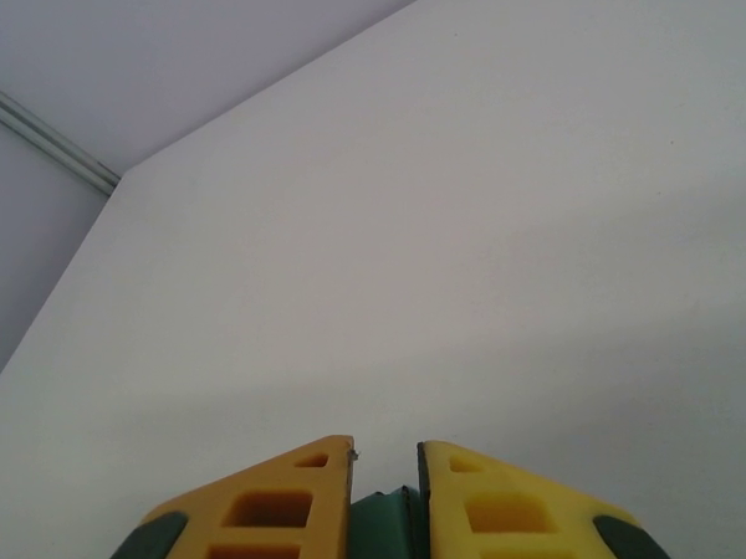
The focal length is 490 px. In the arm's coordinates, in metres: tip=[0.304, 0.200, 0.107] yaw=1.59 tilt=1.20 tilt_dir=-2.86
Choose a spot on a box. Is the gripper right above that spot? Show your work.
Box: at (384, 534)
Going straight down, the gripper lands at: (562, 548)
Gap right in the image ≈ 0.005 m (as if seen from straight overhead; perspective puts the point's pixel left of the landing spot)
Gap up in the image ≈ -0.014 m (as if seen from straight overhead; perspective puts the point's pixel above the landing spot)
Image right, in the arm's axes = (cos(yaw), sin(yaw)) = (cos(1.59), sin(1.59)) = (-0.019, 1.000)
Image up, in the arm's axes = (-sin(yaw), cos(yaw)) = (-1.000, -0.019)
Move = gap right · image right + gap up · image up = 0.005 · (-0.019, 1.000) + (-0.014) · (-1.000, -0.019) = (0.014, 0.005) m
New position = tip + move = (0.304, 0.200) + (0.014, 0.005) = (0.318, 0.205) m
Distance to move = √(0.014² + 0.005²) = 0.015 m
Lined up (within 0.02 m)? 0.015 < 0.02, so yes
